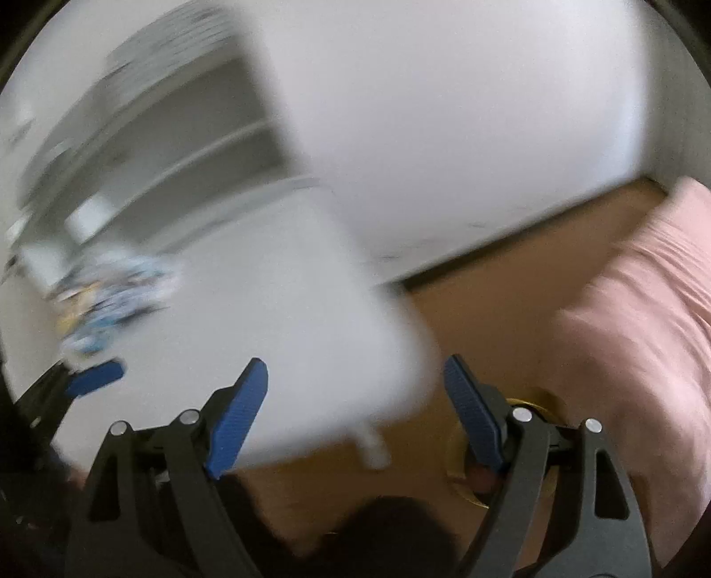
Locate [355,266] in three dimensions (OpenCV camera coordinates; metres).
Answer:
(-0.001, -0.024, 0.259)

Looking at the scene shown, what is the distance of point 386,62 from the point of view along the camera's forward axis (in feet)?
1.686

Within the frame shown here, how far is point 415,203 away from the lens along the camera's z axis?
34.06 inches

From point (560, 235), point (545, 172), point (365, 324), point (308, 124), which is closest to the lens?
point (365, 324)

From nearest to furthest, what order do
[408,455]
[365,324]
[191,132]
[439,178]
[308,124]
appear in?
[365,324] → [191,132] → [308,124] → [408,455] → [439,178]

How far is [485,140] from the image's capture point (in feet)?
2.508

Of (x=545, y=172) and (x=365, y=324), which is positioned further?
(x=545, y=172)

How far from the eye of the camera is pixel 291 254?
0.952ft

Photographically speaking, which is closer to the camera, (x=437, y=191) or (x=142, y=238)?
(x=142, y=238)

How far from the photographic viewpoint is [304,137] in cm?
60.4

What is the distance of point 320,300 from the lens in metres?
0.240

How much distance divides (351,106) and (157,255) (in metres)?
0.570

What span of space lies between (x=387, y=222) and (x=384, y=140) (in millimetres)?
285

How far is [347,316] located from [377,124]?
63.4 cm

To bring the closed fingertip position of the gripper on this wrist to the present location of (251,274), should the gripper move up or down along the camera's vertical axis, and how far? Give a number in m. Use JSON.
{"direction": "up", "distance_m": 0.056}

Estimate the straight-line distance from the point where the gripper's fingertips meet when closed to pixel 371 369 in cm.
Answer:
6.1

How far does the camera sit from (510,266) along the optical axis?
110.0 centimetres

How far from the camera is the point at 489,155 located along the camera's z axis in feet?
2.663

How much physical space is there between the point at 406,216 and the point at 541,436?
0.890 metres

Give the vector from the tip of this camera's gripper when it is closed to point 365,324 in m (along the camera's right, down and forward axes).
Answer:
(0.005, -0.010, 0.085)

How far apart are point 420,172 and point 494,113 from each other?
1.207ft

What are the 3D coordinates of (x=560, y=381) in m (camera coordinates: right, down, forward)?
(0.440, 0.194, 0.444)

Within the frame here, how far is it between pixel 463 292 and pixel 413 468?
70.7cm

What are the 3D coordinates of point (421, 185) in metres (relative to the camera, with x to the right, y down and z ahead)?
(0.210, -0.346, 0.823)

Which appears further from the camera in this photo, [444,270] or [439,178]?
[444,270]

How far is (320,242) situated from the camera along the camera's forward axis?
11.63 inches

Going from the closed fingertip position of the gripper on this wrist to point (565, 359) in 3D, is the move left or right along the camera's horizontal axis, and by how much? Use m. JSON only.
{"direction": "right", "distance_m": 0.416}
